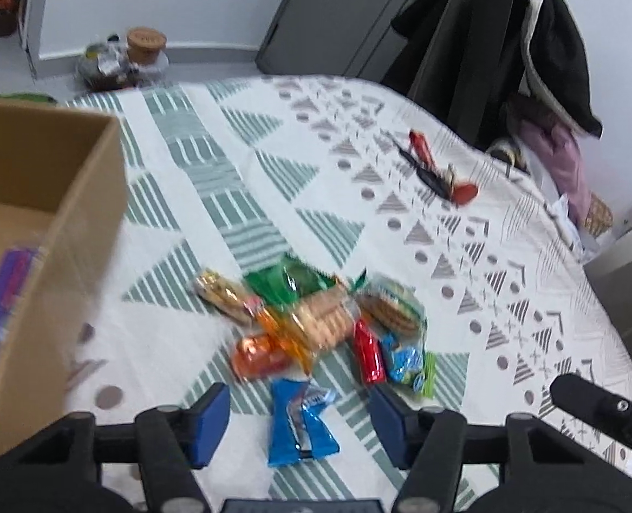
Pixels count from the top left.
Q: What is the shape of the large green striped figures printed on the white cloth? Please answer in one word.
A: Triangular
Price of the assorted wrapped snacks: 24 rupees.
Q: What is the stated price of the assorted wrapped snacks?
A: 24 rupees
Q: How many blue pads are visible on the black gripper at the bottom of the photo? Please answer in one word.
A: Two
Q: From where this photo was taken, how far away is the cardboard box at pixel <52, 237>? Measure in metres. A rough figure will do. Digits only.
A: 0.14
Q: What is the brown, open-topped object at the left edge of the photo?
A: It is a cardboard box.
